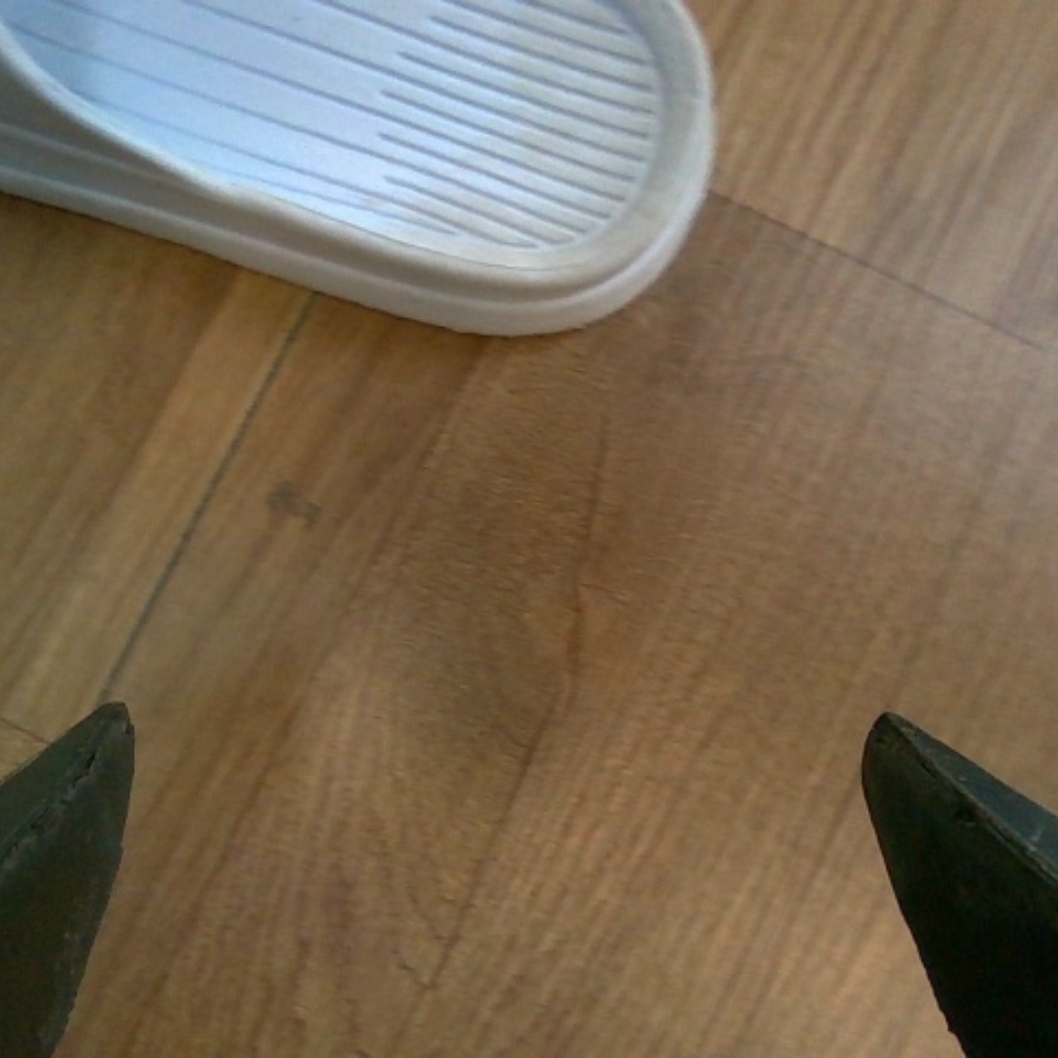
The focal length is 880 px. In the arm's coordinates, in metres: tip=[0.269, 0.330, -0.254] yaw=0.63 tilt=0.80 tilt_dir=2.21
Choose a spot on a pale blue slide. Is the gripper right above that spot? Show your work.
Pale blue slide: pixel (386, 133)
Where the gripper would land: (467, 757)
Error right in the image ~ -0.019 m
Error up in the image ~ 0.127 m
Image right, in the arm's axes = (cos(yaw), sin(yaw)) = (cos(0.63), sin(0.63)) = (0.808, 0.589)
Image up, in the arm's axes = (-sin(yaw), cos(yaw)) = (-0.589, 0.808)
Move = error right * image right + error up * image up = -0.019 * (0.808, 0.589) + 0.127 * (-0.589, 0.808) = (-0.090, 0.091) m
Goal = tip + move = (0.269, 0.330) + (-0.090, 0.091) = (0.179, 0.421) m
Length of the move = sqrt((-0.090)**2 + 0.091**2) = 0.128 m
Lined up (within 0.02 m)? 0.128 >= 0.02, so no
